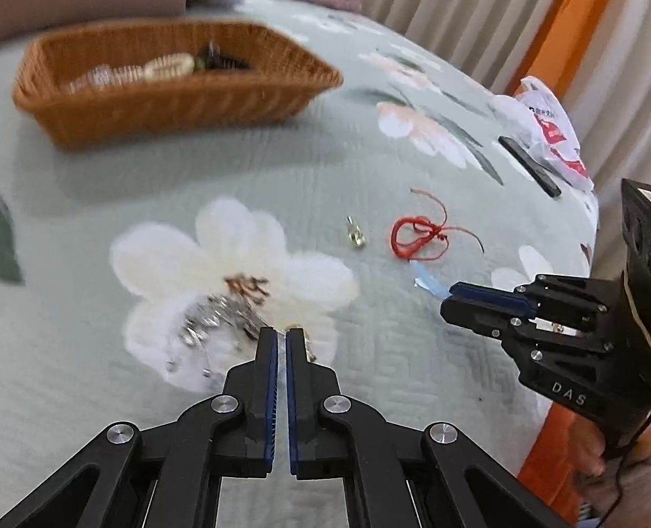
[INFO] the surface at (43, 429) z-depth (cm): 9.5
[INFO] farther object (the surface at (418, 294) | the surface at (277, 484)): surface at (418, 294)
[INFO] further back: the surface at (316, 487) or the surface at (254, 401): surface at (316, 487)
